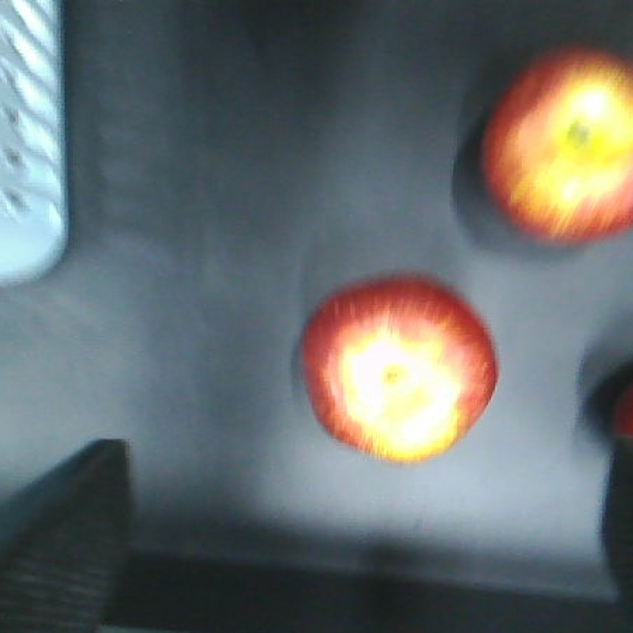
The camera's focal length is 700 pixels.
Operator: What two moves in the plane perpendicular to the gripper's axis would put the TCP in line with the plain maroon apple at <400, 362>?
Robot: 1.3 cm to the right, 3.3 cm down.
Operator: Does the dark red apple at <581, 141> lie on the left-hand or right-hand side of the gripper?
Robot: Right.
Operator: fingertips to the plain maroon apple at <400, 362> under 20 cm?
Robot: Yes.
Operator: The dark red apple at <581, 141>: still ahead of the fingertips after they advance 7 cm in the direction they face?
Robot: Yes.
